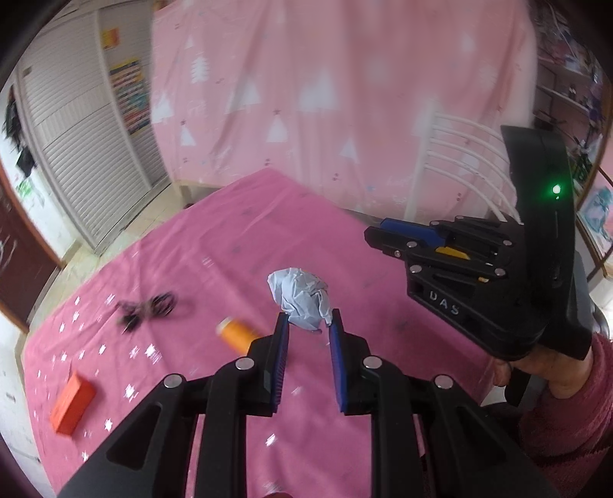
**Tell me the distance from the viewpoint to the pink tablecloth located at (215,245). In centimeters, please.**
25.4 centimetres.

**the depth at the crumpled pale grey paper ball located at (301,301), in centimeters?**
10.7 centimetres.

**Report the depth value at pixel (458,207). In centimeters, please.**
86.6 centimetres.

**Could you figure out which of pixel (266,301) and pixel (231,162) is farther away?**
Pixel (231,162).

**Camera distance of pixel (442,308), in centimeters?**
11.3 centimetres.

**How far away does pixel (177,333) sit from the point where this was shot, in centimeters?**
18.6 centimetres.

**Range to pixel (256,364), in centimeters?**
7.7 centimetres.

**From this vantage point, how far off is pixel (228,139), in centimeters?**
107.4 centimetres.

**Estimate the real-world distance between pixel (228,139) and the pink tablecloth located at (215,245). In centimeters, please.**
107.9 centimetres.

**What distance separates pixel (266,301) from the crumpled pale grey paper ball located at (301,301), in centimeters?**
10.5 centimetres.

